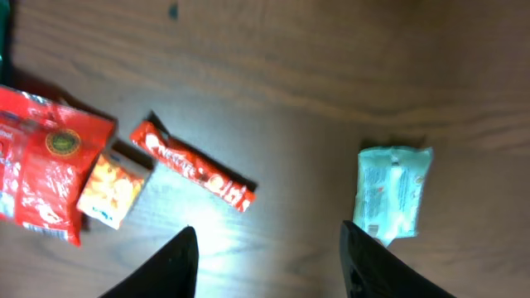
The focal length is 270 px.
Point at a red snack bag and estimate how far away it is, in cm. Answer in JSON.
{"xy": [170, 150], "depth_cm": 29.8}
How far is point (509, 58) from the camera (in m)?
0.29
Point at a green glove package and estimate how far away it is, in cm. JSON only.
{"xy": [392, 165], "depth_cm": 29.8}
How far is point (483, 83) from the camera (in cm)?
30.0
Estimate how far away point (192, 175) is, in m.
0.31
